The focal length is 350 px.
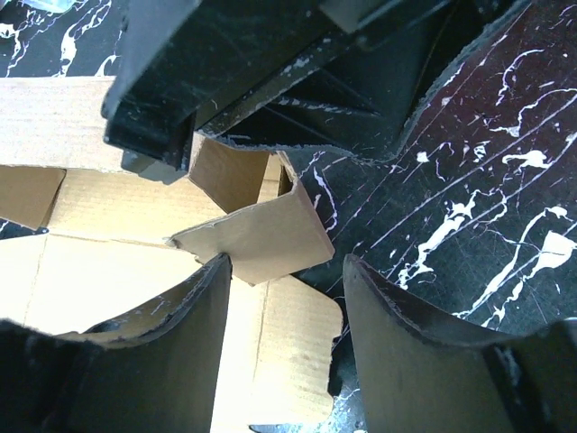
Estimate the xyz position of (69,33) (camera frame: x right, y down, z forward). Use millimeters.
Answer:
(-184, -154, 288)

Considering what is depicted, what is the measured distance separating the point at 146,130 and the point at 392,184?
161mm

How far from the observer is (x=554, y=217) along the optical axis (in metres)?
0.176

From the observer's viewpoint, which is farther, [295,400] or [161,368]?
[295,400]

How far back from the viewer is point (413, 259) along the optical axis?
18.8 cm

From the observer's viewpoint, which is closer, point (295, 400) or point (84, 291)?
point (295, 400)

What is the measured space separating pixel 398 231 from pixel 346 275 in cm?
6.5

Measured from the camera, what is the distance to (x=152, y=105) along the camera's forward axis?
0.057 metres

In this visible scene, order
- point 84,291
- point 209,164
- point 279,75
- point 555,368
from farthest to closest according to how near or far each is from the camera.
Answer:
point 84,291
point 209,164
point 279,75
point 555,368

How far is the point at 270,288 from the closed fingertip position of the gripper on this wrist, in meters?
0.057

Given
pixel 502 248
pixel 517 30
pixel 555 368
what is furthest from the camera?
pixel 517 30

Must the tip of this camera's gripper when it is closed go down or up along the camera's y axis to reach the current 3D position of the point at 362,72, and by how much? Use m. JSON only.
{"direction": "up", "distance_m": 0.056}

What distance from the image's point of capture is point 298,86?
81 mm

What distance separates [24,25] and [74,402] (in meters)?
0.380

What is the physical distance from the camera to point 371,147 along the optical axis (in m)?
0.123

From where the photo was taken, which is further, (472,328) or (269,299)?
(269,299)

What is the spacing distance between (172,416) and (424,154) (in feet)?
0.580

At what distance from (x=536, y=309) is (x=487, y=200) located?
58 millimetres

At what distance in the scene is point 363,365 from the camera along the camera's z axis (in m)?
0.110

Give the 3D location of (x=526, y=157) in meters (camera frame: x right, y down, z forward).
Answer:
(0.124, -0.033, 0.185)

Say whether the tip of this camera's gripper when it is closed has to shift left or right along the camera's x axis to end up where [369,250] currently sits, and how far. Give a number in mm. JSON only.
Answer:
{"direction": "right", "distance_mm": 44}

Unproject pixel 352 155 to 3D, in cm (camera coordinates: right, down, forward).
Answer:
(2.2, -2.4, 12.8)

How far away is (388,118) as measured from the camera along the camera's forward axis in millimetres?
106

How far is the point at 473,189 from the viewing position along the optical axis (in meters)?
0.188

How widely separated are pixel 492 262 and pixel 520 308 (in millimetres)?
25

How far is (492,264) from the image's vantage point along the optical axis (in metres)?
0.178

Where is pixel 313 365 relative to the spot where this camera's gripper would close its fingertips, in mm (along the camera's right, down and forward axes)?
(13, 58, 39)
